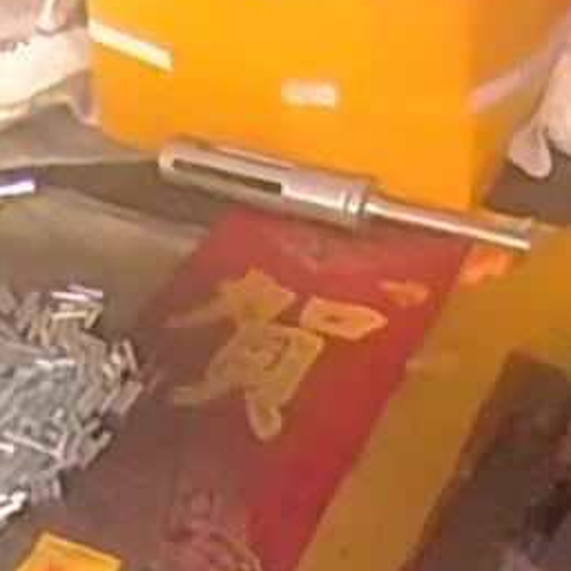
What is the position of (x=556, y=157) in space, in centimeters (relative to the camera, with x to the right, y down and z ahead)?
(10.0, -4.7, 48.3)

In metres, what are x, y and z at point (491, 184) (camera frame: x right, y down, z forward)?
(0.073, -0.036, 0.466)

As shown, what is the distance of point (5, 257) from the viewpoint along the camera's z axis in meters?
0.456

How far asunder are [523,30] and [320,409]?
141 mm

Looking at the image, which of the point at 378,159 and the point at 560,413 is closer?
the point at 560,413

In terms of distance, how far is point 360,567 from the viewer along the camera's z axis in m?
0.360

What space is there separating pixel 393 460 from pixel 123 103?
0.612ft

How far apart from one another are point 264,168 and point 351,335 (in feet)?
0.261

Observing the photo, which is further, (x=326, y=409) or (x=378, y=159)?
(x=378, y=159)

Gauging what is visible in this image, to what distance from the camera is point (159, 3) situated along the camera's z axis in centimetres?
44.2

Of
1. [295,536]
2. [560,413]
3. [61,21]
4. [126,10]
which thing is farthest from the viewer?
[61,21]

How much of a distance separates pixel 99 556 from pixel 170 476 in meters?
0.032

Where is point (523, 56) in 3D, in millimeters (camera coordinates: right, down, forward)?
(79, -76, 435)

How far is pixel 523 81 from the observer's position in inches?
17.42

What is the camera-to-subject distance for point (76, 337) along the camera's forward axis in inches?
16.45

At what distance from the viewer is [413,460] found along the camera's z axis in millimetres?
385

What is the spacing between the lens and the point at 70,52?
0.547m

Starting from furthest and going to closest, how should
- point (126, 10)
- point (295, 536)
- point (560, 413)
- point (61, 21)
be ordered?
point (61, 21) → point (126, 10) → point (560, 413) → point (295, 536)

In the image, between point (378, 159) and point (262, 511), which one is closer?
point (262, 511)

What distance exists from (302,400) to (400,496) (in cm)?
4.2

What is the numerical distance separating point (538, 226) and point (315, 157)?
0.267 feet

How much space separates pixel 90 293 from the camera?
0.439 metres

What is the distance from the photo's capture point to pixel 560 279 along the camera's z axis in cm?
44.6
